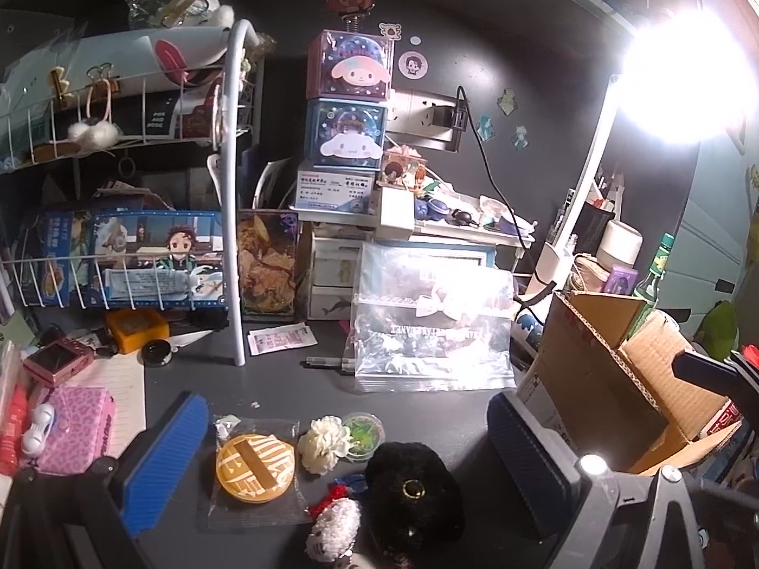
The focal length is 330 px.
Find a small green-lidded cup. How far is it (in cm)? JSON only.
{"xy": [362, 428], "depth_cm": 29.3}
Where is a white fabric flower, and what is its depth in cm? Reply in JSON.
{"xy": [325, 441], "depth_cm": 27.2}
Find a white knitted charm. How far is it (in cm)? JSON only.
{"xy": [335, 526], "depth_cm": 19.9}
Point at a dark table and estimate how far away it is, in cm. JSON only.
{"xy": [262, 380], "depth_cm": 36.5}
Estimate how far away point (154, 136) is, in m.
0.240
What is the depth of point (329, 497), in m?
0.241
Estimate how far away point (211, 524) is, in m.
0.212
